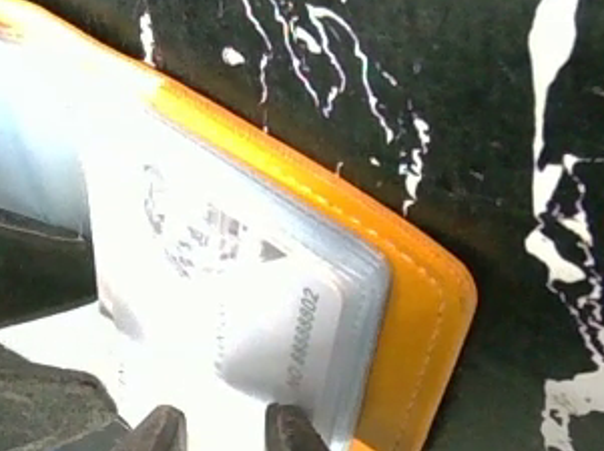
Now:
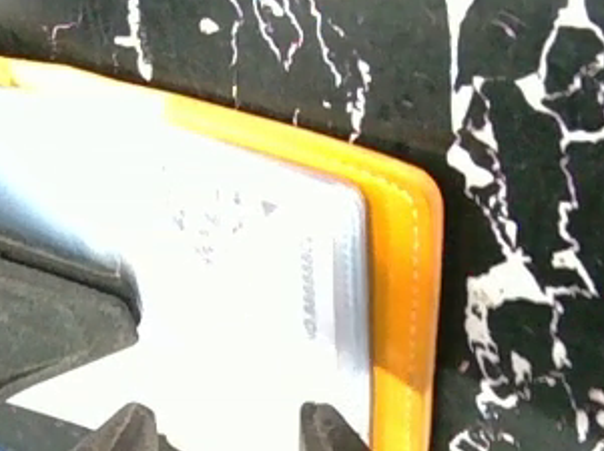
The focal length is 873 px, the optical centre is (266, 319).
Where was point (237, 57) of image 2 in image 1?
[267, 95]
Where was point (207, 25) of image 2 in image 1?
[230, 55]
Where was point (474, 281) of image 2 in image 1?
[554, 384]
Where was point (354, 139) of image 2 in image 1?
[406, 206]
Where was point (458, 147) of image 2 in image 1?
[540, 233]
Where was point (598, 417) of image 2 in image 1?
out of view
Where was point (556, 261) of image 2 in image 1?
out of view
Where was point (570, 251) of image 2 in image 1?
out of view
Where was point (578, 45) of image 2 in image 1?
out of view
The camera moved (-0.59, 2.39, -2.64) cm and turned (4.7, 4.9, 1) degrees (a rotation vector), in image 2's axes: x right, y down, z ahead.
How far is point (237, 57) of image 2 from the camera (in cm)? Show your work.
Match in image 1: (267, 95)
Lens distortion: small
Corrected for the turn = (267, 95) rotated by (-4.7, -4.9, -1) degrees = (190, 170)
Shift in y = 170 - 57 = 113 px
Pixels from centre = 170 - 319 = -149 px
Depth = (focal length · move down - pixels from centre · move ahead) / shift = (873 · 2.39 - (-149) · (-2.64)) / 113 = (2086.47 - 393.36) / 113 = 1693.11 / 113 = 15.0 cm
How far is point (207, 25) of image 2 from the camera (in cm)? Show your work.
Match in image 1: (230, 55)
Lens distortion: small
Corrected for the turn = (230, 55) rotated by (-4.7, -4.9, -1) degrees = (152, 131)
Shift in y = 131 - 25 = 106 px
Pixels from centre = 131 - 319 = -188 px
Depth = (focal length · move down - pixels from centre · move ahead) / shift = (873 · 2.39 - (-188) · (-2.64)) / 106 = (2086.47 - 496.32) / 106 = 1590.15 / 106 = 15.0 cm
